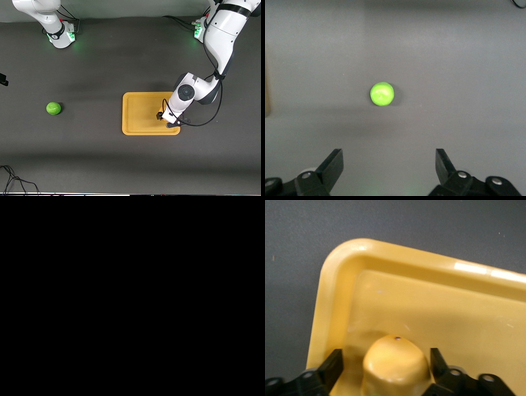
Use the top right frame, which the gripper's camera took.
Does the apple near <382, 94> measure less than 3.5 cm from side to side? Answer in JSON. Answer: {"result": false}
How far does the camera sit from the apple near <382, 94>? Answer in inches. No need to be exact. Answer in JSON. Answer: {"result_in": 19}
